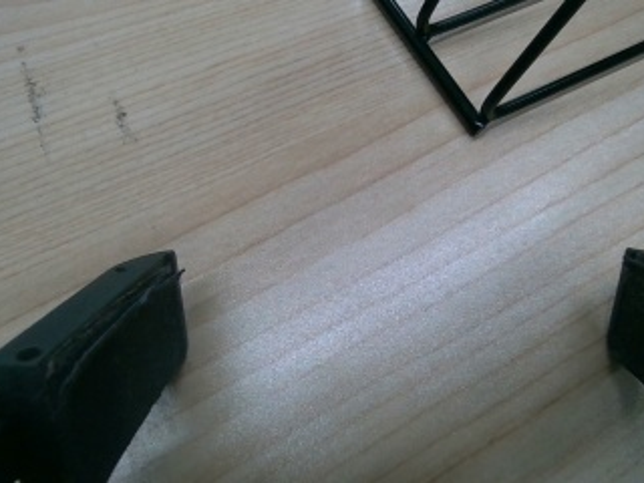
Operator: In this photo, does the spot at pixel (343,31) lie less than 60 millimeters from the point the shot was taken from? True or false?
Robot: false
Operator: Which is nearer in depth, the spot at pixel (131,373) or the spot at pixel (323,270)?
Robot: the spot at pixel (131,373)
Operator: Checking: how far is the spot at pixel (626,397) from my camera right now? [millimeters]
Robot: 90 millimeters
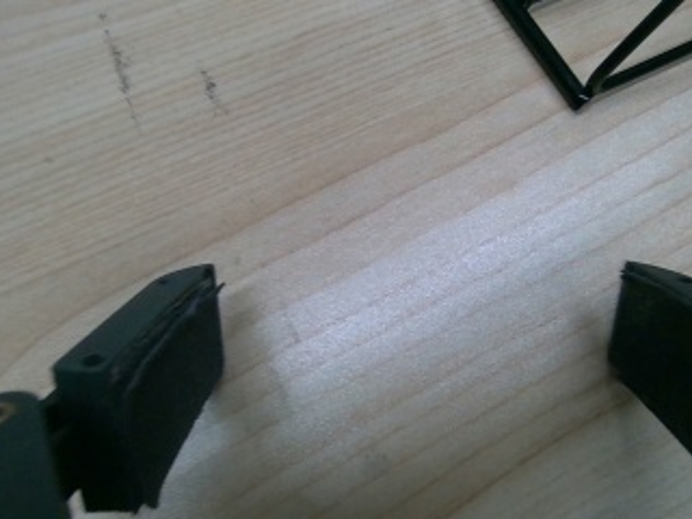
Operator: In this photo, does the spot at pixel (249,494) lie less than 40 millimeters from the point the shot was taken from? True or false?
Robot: false
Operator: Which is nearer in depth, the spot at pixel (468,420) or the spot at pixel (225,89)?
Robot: the spot at pixel (468,420)
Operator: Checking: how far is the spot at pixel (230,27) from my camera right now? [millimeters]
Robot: 134 millimeters
